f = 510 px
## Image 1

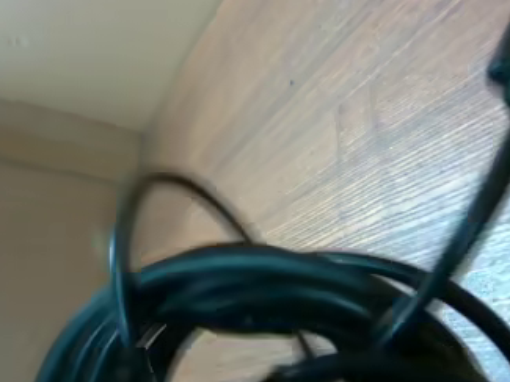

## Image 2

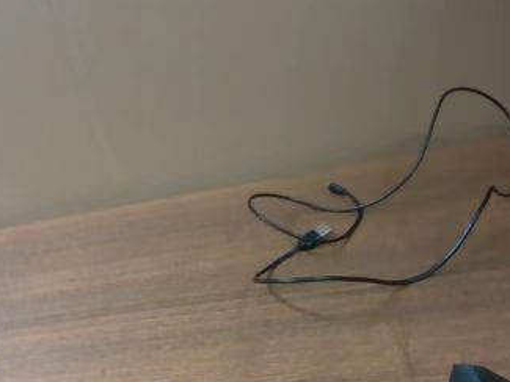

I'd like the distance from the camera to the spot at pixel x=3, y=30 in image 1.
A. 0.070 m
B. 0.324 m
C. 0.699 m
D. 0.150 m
C.
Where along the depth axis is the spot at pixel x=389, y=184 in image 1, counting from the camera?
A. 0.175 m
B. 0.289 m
B.
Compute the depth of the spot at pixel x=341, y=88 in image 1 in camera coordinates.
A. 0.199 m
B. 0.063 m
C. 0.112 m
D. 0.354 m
D.
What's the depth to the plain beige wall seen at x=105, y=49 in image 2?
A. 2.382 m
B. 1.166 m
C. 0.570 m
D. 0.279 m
C.
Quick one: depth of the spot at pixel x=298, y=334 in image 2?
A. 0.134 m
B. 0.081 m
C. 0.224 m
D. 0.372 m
D.
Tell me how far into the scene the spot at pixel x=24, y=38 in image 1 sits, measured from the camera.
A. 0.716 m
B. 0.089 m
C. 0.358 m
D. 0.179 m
A.
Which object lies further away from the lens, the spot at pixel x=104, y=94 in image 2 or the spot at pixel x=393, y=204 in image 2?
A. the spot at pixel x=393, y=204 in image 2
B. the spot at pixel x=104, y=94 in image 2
B.
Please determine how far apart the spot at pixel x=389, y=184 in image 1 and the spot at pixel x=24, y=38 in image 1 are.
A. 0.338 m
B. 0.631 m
B.
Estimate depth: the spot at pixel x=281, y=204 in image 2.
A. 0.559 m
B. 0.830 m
A.
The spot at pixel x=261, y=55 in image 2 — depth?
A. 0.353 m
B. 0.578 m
B.
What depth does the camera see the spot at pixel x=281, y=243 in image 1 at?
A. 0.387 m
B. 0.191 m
A.
